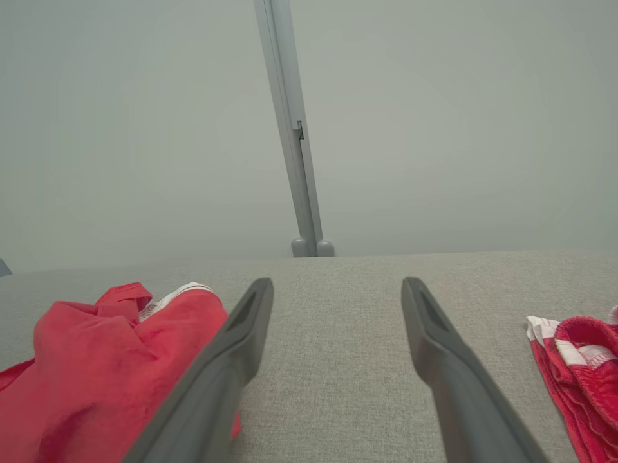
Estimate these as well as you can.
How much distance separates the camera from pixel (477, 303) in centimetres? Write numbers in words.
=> Thirty centimetres
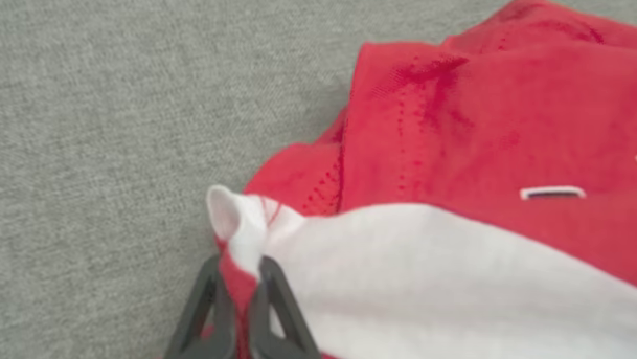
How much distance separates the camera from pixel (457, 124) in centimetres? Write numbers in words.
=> Fourteen centimetres
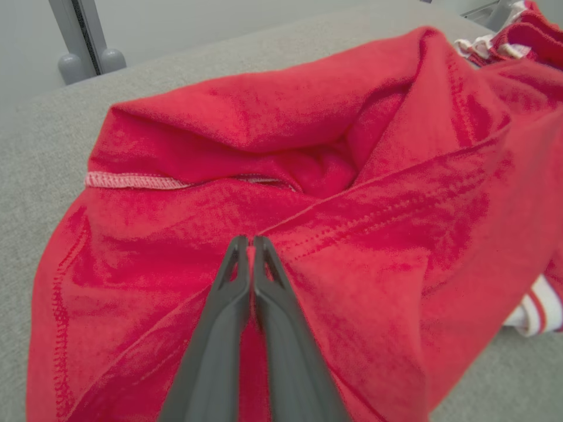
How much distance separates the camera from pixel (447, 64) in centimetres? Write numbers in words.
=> Thirteen centimetres
